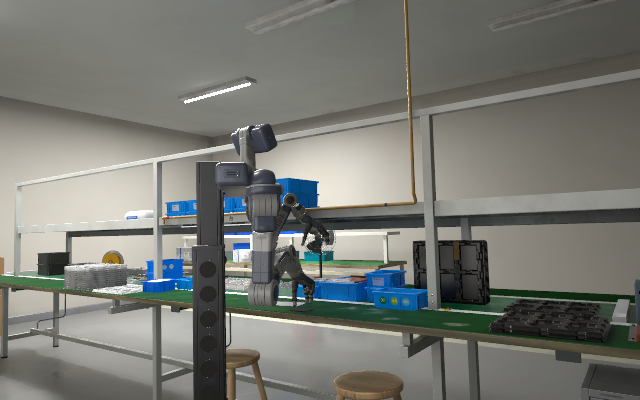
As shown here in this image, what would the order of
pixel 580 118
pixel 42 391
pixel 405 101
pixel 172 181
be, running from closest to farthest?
1. pixel 42 391
2. pixel 580 118
3. pixel 405 101
4. pixel 172 181

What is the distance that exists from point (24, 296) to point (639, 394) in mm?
6690

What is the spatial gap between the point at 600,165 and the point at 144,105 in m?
5.818

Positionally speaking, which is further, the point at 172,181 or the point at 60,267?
the point at 172,181

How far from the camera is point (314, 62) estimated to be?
5.003 meters

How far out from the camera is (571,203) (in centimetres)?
160.6

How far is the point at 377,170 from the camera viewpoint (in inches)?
263.25

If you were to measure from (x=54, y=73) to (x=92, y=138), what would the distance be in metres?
1.830

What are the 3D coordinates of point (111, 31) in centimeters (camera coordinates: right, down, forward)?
(-185.8, -150.1, 410.5)

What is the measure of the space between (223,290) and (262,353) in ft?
8.722

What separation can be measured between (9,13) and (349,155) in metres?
4.470

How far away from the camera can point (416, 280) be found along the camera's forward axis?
210.0 cm

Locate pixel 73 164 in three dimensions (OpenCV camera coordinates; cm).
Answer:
(-351.9, -50.7, 657.8)

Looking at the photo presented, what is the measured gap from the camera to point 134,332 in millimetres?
5143

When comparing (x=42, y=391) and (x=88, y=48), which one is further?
(x=88, y=48)

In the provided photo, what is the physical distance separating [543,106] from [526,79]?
0.398m

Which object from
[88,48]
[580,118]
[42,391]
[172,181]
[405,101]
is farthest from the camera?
[172,181]

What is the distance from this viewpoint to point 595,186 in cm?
510.6

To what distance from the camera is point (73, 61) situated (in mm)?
4784

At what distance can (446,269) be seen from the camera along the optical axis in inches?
79.91

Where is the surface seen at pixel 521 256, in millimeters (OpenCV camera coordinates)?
(2414, 677, 5520)

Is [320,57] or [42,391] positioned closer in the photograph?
[42,391]

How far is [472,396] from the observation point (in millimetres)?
2206
